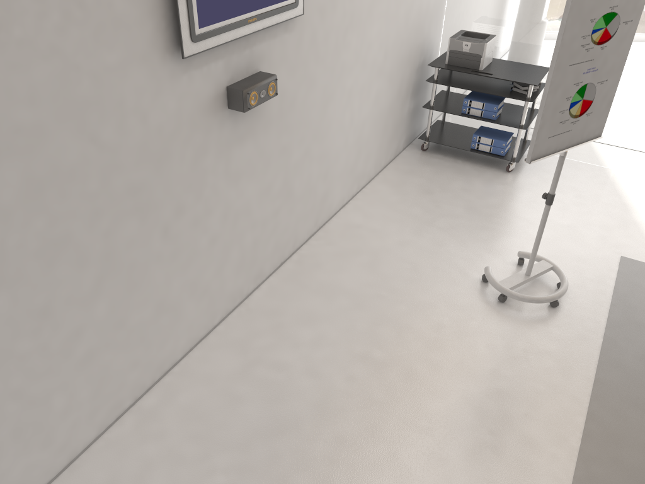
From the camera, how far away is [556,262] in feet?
13.4

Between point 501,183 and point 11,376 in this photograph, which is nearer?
point 11,376

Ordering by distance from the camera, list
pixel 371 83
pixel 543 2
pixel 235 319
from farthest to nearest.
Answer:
pixel 543 2, pixel 371 83, pixel 235 319

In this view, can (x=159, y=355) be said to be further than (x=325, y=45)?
No

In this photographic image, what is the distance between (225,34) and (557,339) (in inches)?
102

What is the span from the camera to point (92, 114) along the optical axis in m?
2.17

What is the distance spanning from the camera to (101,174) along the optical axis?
7.54ft

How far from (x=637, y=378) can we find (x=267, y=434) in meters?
2.10

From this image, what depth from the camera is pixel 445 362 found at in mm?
3246

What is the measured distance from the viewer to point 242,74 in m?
2.92

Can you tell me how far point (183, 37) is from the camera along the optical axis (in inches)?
94.4

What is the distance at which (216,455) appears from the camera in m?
2.71

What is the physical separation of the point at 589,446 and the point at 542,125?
5.44 ft

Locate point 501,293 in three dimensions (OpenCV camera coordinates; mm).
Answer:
(1178, 343, 3686)

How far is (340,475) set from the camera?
2637mm

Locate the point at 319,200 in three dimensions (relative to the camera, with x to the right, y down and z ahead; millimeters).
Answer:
(-21, -312, 4222)

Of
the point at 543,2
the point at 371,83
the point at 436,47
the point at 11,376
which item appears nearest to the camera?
the point at 11,376

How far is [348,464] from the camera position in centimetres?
269

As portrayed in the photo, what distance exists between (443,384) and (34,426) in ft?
6.67

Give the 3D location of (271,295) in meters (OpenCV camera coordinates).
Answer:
(-0.34, 0.36, 3.70)

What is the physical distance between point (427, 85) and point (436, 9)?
0.72 metres

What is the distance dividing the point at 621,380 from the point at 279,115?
8.18ft

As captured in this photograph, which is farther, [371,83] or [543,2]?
[543,2]
